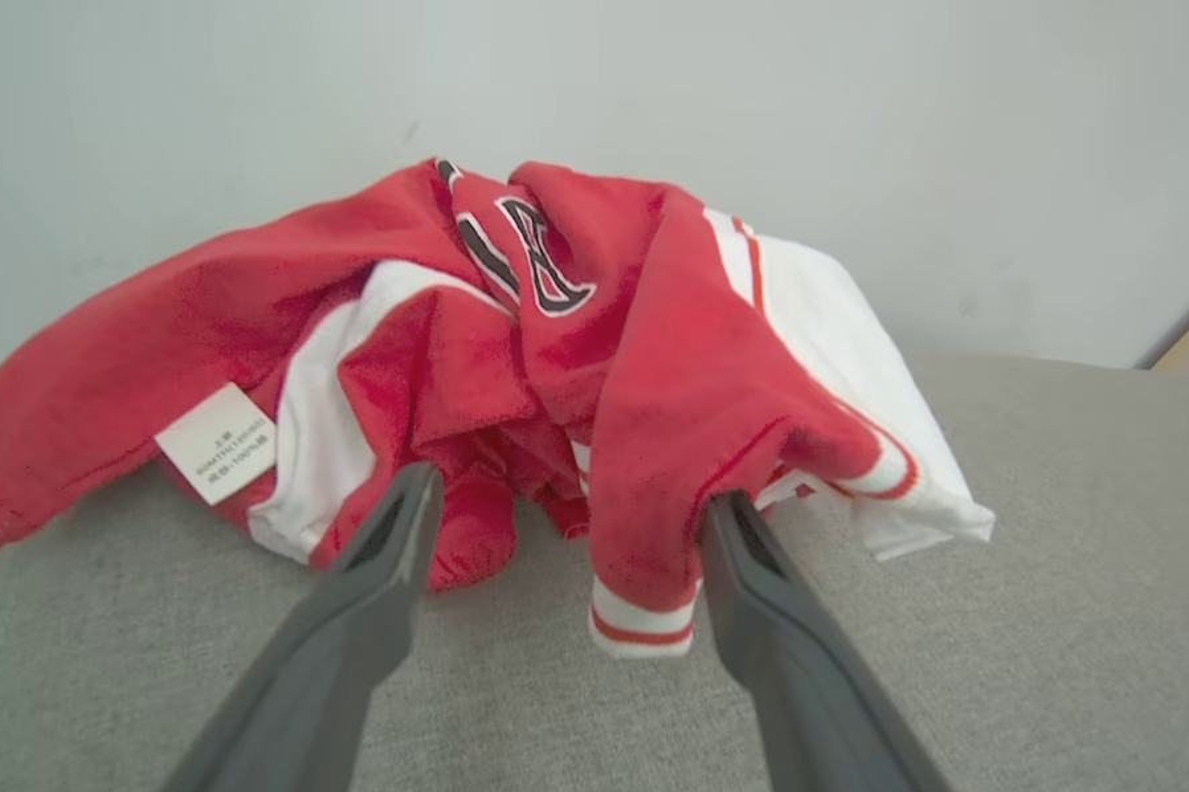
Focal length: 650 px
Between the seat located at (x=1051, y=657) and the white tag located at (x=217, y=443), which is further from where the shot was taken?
the seat
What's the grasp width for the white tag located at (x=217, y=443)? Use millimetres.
26 millimetres
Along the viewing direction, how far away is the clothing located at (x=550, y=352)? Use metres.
0.157 metres
